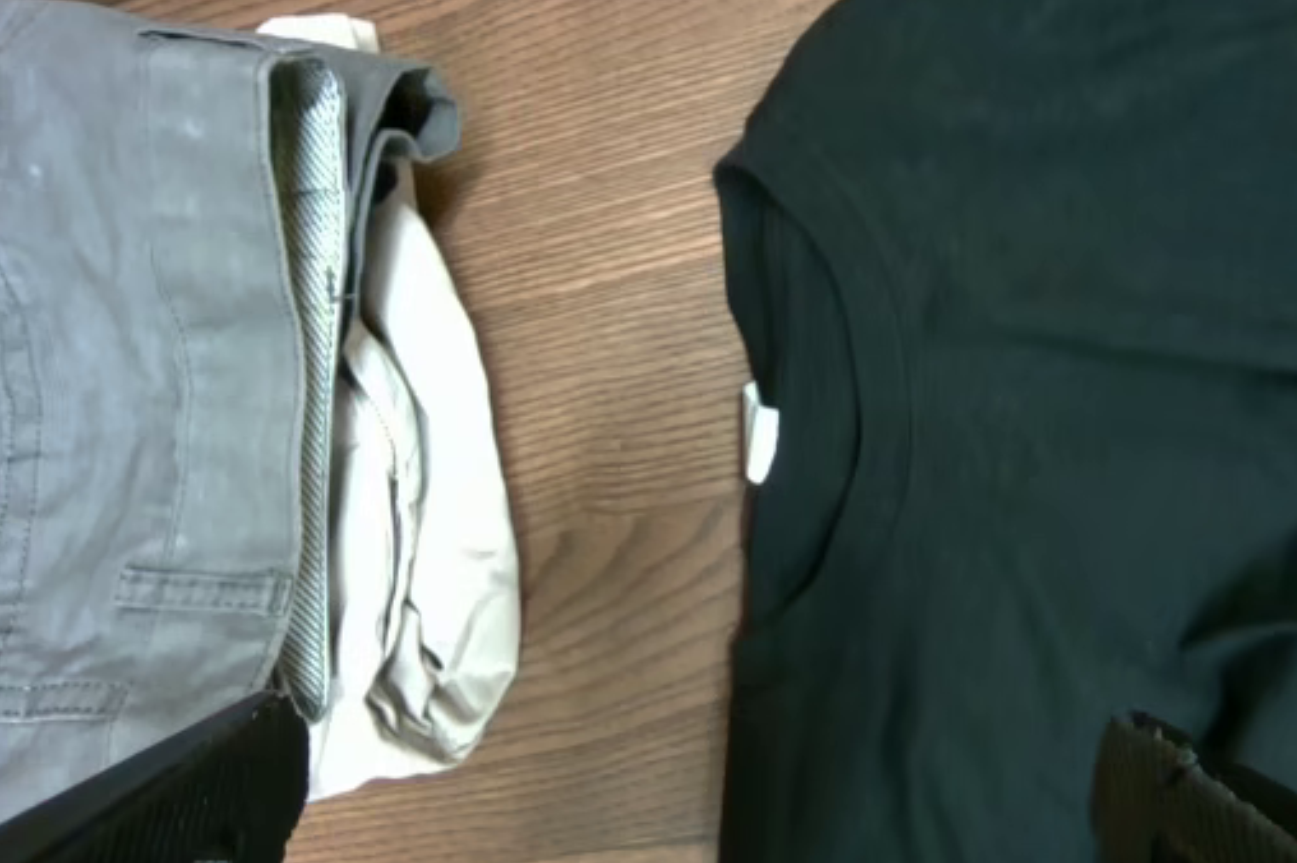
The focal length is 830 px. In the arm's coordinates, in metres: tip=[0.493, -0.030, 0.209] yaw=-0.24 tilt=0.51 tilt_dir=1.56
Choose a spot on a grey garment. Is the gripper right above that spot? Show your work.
Grey garment: at (116, 200)
Where the gripper would land: (774, 567)
Offset right in the image ~ -0.170 m
Offset up in the image ~ 0.102 m
Image right, in the arm's axes = (cos(yaw), sin(yaw)) = (cos(-0.24), sin(-0.24)) = (0.971, -0.238)
Image up, in the arm's axes = (-sin(yaw), cos(yaw)) = (0.238, 0.971)
Move = offset right * image right + offset up * image up = -0.170 * (0.971, -0.238) + 0.102 * (0.238, 0.971) = (-0.141, 0.140) m
New position = tip + move = (0.493, -0.030) + (-0.141, 0.140) = (0.352, 0.110) m
Length of the move = sqrt((-0.141)**2 + 0.140**2) = 0.199 m
Lined up (within 0.02 m)? 0.199 >= 0.02, so no
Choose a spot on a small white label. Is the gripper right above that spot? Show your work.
Small white label: at (762, 420)
Where the gripper would land: (774, 567)
Offset right in the image ~ -0.005 m
Offset up in the image ~ 0.053 m
Image right, in the arm's axes = (cos(yaw), sin(yaw)) = (cos(-0.24), sin(-0.24)) = (0.971, -0.238)
Image up, in the arm's axes = (-sin(yaw), cos(yaw)) = (0.238, 0.971)
Move = offset right * image right + offset up * image up = -0.005 * (0.971, -0.238) + 0.053 * (0.238, 0.971) = (0.008, 0.053) m
New position = tip + move = (0.493, -0.030) + (0.008, 0.053) = (0.501, 0.023) m
Length of the move = sqrt(0.008**2 + 0.053**2) = 0.054 m
Lined up (within 0.02 m)? 0.054 >= 0.02, so no
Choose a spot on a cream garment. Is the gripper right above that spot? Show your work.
Cream garment: at (422, 540)
Where the gripper would land: (774, 567)
Offset right in the image ~ -0.123 m
Offset up in the image ~ 0.009 m
Image right, in the arm's axes = (cos(yaw), sin(yaw)) = (cos(-0.24), sin(-0.24)) = (0.971, -0.238)
Image up, in the arm's axes = (-sin(yaw), cos(yaw)) = (0.238, 0.971)
Move = offset right * image right + offset up * image up = -0.123 * (0.971, -0.238) + 0.009 * (0.238, 0.971) = (-0.117, 0.038) m
New position = tip + move = (0.493, -0.030) + (-0.117, 0.038) = (0.376, 0.008) m
Length of the move = sqrt((-0.117)**2 + 0.038**2) = 0.123 m
Lined up (within 0.02 m)? 0.123 >= 0.02, so no
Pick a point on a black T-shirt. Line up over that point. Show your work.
Black T-shirt: at (1124, 208)
Where the gripper would land: (774, 567)
Offset right in the image ~ 0.123 m
Offset up in the image ~ 0.129 m
Image right, in the arm's axes = (cos(yaw), sin(yaw)) = (cos(-0.24), sin(-0.24)) = (0.971, -0.238)
Image up, in the arm's axes = (-sin(yaw), cos(yaw)) = (0.238, 0.971)
Move = offset right * image right + offset up * image up = 0.123 * (0.971, -0.238) + 0.129 * (0.238, 0.971) = (0.150, 0.096) m
New position = tip + move = (0.493, -0.030) + (0.150, 0.096) = (0.643, 0.066) m
Length of the move = sqrt(0.150**2 + 0.096**2) = 0.178 m
Lined up to begin with (within 0.02 m)? 0.178 >= 0.02, so no
